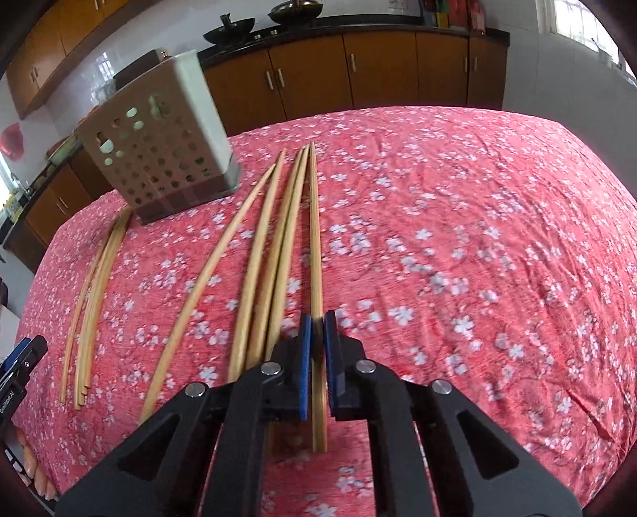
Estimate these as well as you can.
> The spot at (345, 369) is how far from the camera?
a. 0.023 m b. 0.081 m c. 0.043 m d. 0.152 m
b
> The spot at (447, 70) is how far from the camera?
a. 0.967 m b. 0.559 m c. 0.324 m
a
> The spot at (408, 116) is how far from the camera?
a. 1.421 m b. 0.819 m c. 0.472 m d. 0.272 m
d
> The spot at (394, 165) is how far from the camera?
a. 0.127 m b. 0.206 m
b
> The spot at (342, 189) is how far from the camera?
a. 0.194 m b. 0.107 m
a
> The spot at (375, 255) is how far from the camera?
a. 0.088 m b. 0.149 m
b
